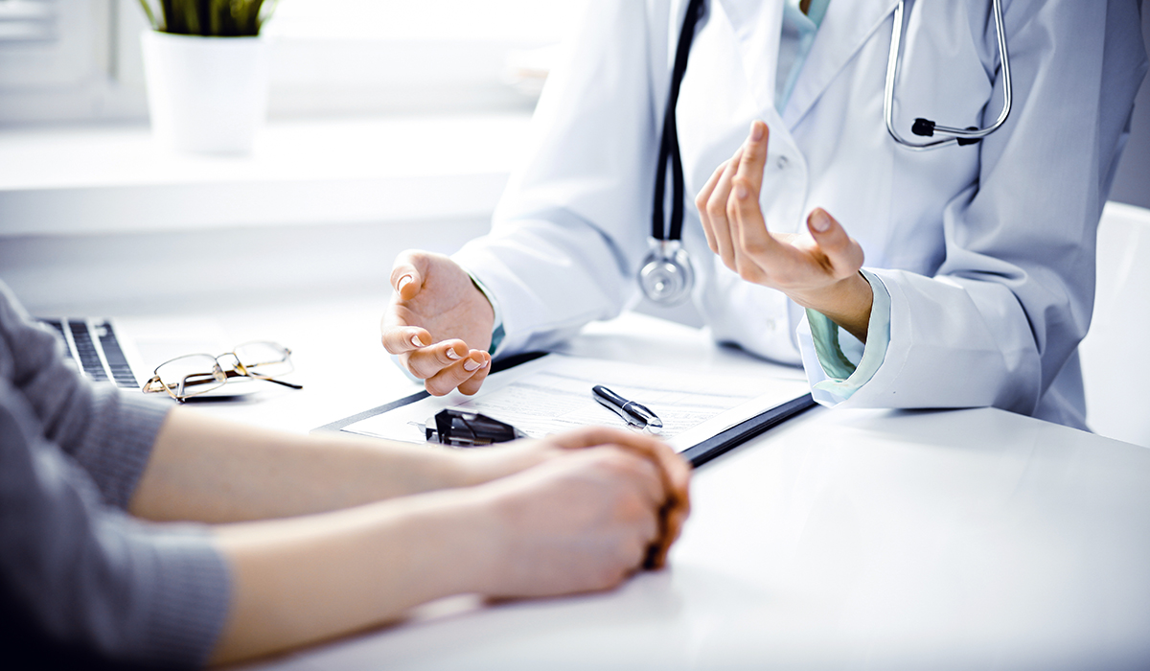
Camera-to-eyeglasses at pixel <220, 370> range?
42.9 in.
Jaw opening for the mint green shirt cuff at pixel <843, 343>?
3.9 in.
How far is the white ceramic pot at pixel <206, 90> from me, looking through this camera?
55.9 in.
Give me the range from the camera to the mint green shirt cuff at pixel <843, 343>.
44.3 in.
